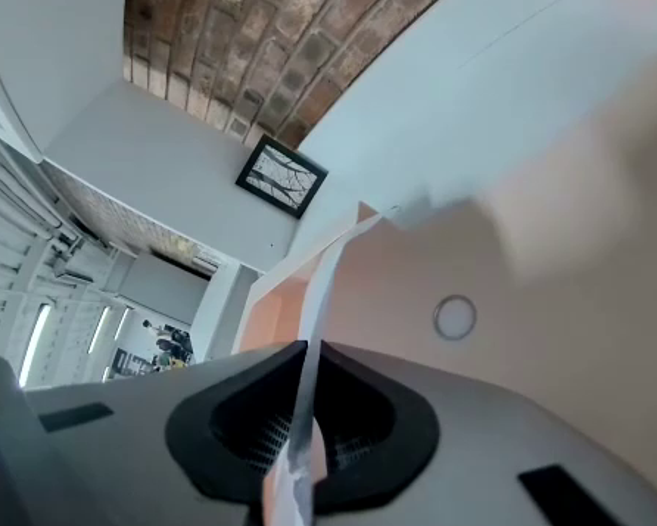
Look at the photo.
Input: Tell me if the spot at pixel x=240, y=183 is farther away than the spot at pixel x=103, y=249.
Output: nope
Input: Compare the spot at pixel x=307, y=211 with the spot at pixel x=376, y=137: which one is closer to the camera? Use a full sentence.
Output: Of the spot at pixel x=307, y=211 and the spot at pixel x=376, y=137, the one in front from the camera's view is the spot at pixel x=376, y=137.
Input: Less than 0.6 metres between the lens and the spot at pixel x=289, y=302?
Output: yep
Input: distance from the spot at pixel x=307, y=211 to the spot at pixel x=310, y=93, in meters? Use a full sentence.
Output: As the crow flies, the spot at pixel x=307, y=211 to the spot at pixel x=310, y=93 is 0.237 metres.
Input: Guess how far the spot at pixel x=310, y=93 is from the lens. Measure in meters. Use a full sentence.
Output: The spot at pixel x=310, y=93 sits 0.354 metres from the camera.
Input: Estimate depth: the spot at pixel x=246, y=106. Measure in meters. Use a full sentence.
Output: Along the camera's viewing axis, the spot at pixel x=246, y=106 is 0.398 metres out.
Input: What is the distance between the spot at pixel x=103, y=249 and the spot at pixel x=240, y=183, measured point to point, in meters? Use a full sentence.
Output: From the spot at pixel x=103, y=249 to the spot at pixel x=240, y=183 it is 3.774 metres.
